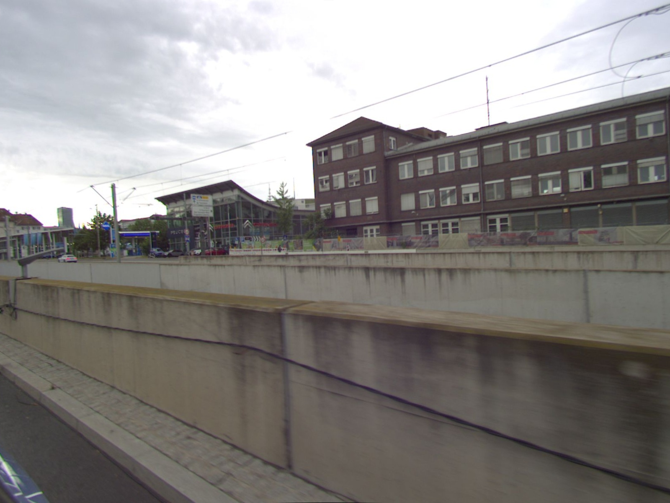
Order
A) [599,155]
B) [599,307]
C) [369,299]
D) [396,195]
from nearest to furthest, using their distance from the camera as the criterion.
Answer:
[599,307] → [369,299] → [599,155] → [396,195]

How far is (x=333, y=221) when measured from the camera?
190 feet

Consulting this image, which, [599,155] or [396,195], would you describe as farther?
[396,195]

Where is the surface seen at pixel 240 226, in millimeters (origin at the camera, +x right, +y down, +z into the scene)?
(-16116, -4101, 71533)

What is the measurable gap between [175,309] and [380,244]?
1219 inches

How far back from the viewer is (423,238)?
4604 cm

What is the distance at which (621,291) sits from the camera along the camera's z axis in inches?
363

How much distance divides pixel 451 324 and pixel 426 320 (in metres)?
0.81

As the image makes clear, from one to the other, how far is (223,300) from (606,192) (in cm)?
3614

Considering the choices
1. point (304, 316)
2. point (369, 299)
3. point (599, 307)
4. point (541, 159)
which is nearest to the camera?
point (599, 307)

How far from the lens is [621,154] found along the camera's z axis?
37282 millimetres

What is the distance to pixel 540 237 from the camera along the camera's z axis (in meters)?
38.5

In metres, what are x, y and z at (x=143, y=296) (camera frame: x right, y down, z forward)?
(-11.31, 2.58, 24.54)

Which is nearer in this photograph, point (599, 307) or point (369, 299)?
point (599, 307)

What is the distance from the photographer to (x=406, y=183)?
169 ft

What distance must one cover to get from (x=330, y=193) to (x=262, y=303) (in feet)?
138

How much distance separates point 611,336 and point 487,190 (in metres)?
38.1

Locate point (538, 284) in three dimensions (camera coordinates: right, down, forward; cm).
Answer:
(501, 79, 1032)

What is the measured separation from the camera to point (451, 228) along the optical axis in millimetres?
48124

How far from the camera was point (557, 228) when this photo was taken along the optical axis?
123 feet

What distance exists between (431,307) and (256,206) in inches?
2554

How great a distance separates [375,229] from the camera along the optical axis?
176ft

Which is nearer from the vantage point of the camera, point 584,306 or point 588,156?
point 584,306
